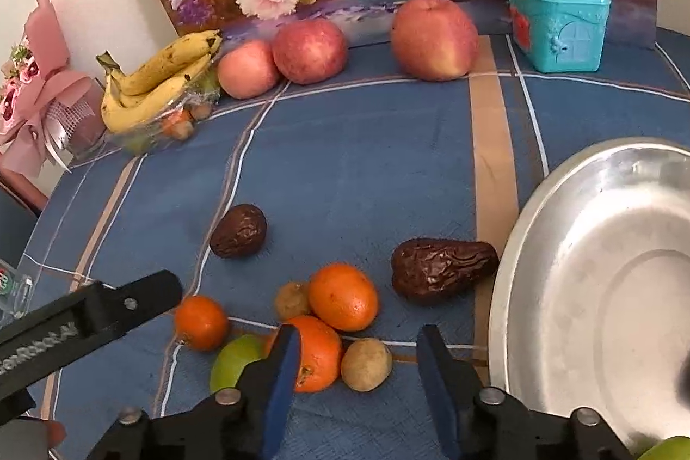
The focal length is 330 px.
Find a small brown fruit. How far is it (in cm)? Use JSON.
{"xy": [367, 364], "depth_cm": 14.8}
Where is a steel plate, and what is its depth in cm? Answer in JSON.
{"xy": [548, 255], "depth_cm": 15.0}
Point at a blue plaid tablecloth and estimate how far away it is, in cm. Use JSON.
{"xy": [357, 179], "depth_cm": 22.3}
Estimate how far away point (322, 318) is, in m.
0.16
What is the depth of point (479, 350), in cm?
15.1
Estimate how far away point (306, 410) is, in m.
0.16
